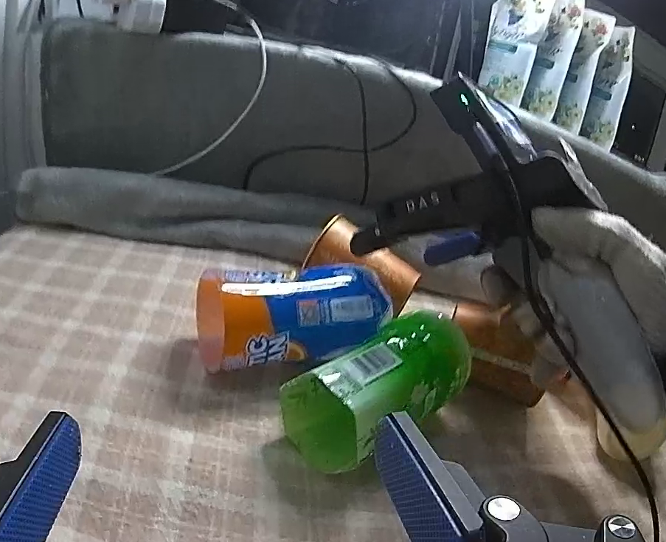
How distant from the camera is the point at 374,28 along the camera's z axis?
3.693 feet

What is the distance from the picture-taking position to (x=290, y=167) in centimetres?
45.0

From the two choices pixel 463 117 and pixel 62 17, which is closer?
pixel 463 117

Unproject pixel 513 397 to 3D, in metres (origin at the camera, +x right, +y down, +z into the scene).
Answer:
(0.151, 0.098, 0.340)

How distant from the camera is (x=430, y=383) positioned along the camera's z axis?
0.256 metres

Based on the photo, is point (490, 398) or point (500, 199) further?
point (490, 398)

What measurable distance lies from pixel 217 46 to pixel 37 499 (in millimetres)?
415

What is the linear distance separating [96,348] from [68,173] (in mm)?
209

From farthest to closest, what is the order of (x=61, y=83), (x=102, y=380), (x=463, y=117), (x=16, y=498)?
(x=61, y=83)
(x=463, y=117)
(x=102, y=380)
(x=16, y=498)

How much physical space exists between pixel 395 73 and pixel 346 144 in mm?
90

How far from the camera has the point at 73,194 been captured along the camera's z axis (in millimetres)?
375

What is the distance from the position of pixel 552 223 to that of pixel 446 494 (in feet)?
0.648

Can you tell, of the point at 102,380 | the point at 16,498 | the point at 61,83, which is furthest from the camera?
the point at 61,83

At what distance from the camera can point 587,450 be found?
0.314 metres

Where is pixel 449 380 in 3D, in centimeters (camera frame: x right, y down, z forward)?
(7.4, 6.5, 26.9)

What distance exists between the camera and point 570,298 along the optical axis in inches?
9.50

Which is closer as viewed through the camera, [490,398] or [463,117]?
[463,117]

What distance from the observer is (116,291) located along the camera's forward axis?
328 millimetres

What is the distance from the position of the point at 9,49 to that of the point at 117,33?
0.131m

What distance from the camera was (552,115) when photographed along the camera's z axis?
2.018ft

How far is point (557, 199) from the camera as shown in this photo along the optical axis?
23.2 cm

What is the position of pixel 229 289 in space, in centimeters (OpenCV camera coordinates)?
(-6.0, 1.0, 26.0)

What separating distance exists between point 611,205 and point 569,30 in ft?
0.923
